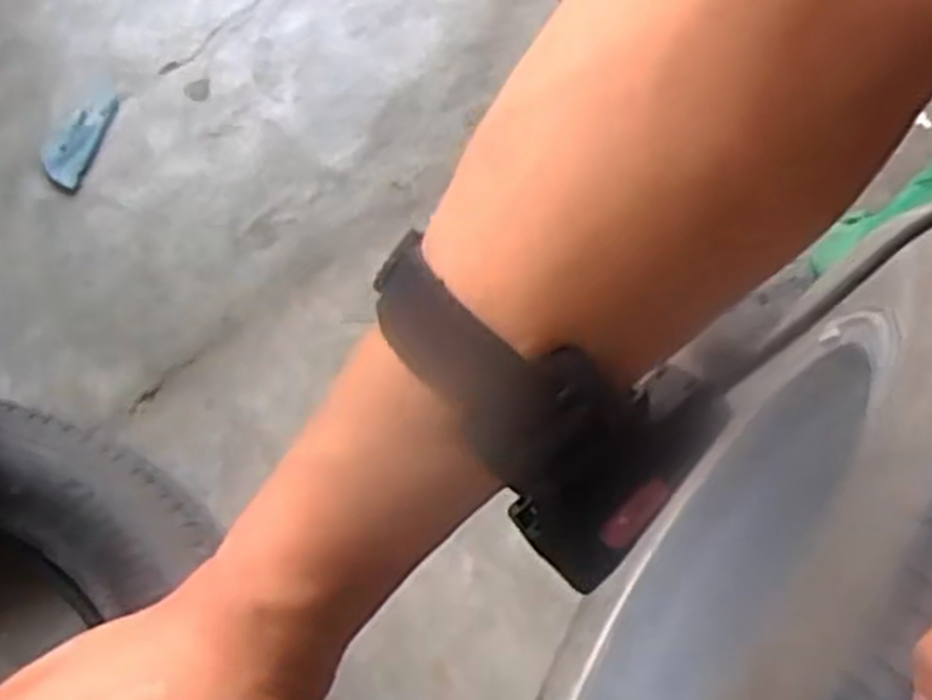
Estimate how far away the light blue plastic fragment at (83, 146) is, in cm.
105.1
